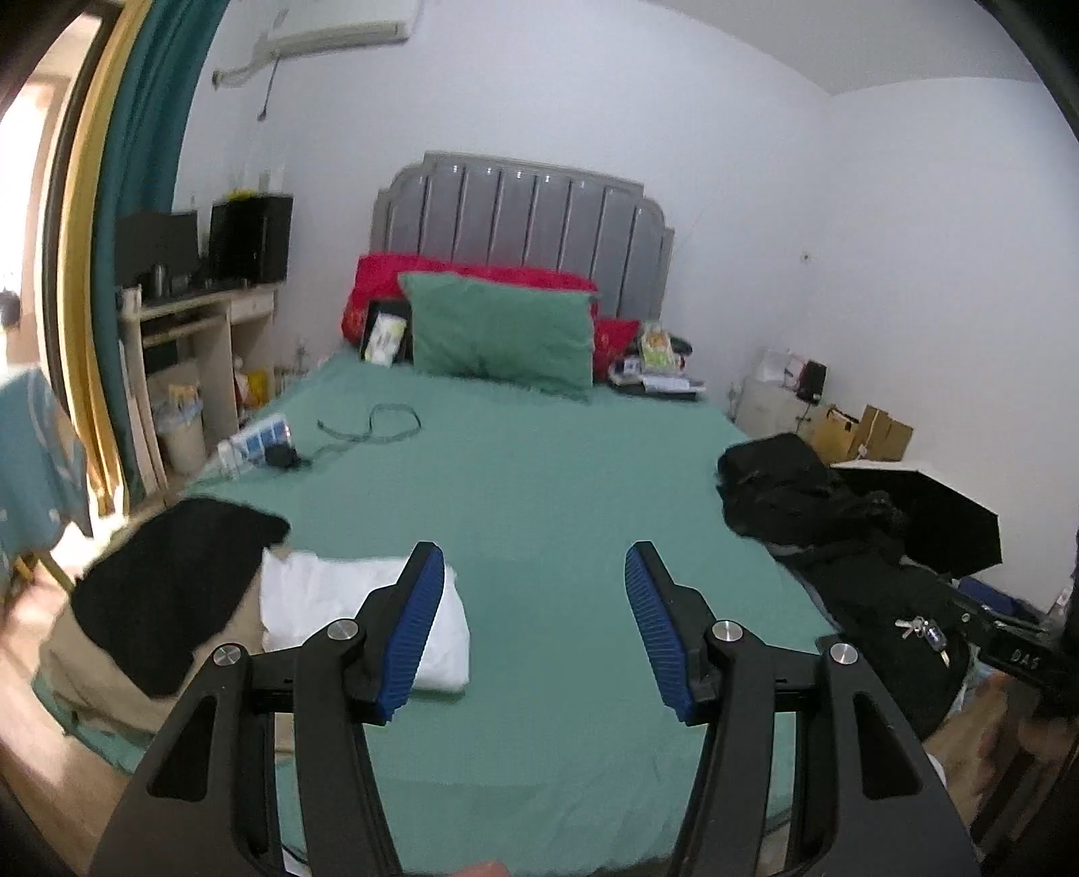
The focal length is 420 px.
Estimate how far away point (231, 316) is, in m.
1.373
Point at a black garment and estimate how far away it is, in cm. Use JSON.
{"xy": [203, 577], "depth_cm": 34.9}
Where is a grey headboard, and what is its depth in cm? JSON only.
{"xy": [458, 208], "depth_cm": 169.5}
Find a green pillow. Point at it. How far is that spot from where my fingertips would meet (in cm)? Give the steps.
Where the fingertips would meet: at (534, 550), depth ≈ 13.1 cm
Green pillow: at (526, 336), depth ≈ 133.1 cm
Ahead = object depth − fingertip depth = 133.1 − 13.1 = 120.0 cm
Right of the fingertips ≈ -3.0 cm
Down from the fingertips ≈ -37.8 cm
Straight-line distance = √(ahead² + right² + down²) = √(120.0² + (-3.0)² + (-37.8)²) = 125.8 cm
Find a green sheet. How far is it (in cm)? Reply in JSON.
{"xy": [560, 766], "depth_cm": 32.7}
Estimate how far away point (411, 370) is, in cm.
140.5
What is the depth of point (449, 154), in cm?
157.1
